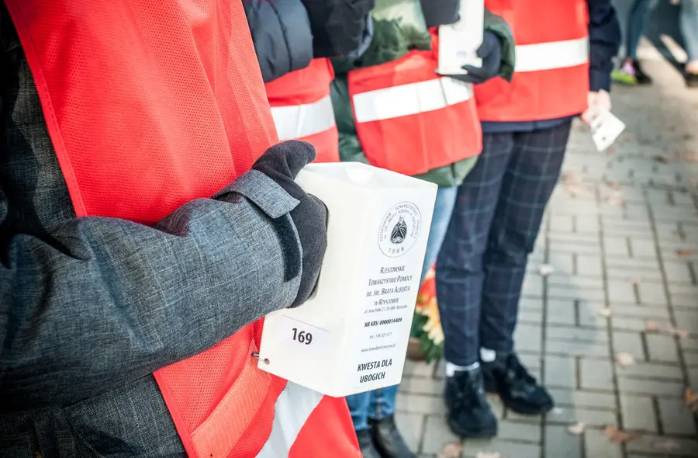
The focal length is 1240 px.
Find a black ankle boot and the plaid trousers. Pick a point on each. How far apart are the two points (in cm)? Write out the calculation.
Black ankle boot: pixel (468, 406), depth ≈ 383.5 cm
Plaid trousers: pixel (495, 240), depth ≈ 384.5 cm
Gap across the image ≈ 52.0 cm
Depth gap = 384.5 - 383.5 = 1.0 cm
Straight-line distance = √(gap across the image² + depth gap²) = √(52.0² + 1.0²) = 52.0 cm
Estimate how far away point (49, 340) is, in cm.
196.2
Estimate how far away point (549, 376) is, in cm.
413.1
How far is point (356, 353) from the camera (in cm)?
227.7
